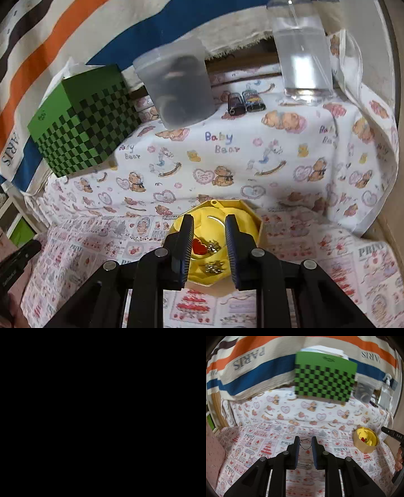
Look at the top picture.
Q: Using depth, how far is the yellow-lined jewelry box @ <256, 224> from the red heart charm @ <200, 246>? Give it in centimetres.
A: Roughly 7.6 centimetres.
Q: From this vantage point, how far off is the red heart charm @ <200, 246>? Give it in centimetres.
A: Around 20.0 centimetres.
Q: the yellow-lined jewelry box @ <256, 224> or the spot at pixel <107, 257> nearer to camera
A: The yellow-lined jewelry box @ <256, 224>, by the look of it.
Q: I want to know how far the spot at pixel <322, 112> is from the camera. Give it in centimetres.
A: 15.0 centimetres, roughly.
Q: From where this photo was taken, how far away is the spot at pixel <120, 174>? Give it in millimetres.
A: The spot at pixel <120, 174> sits about 250 millimetres away.
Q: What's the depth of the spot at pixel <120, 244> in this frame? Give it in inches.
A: Depth: 10.2 inches.
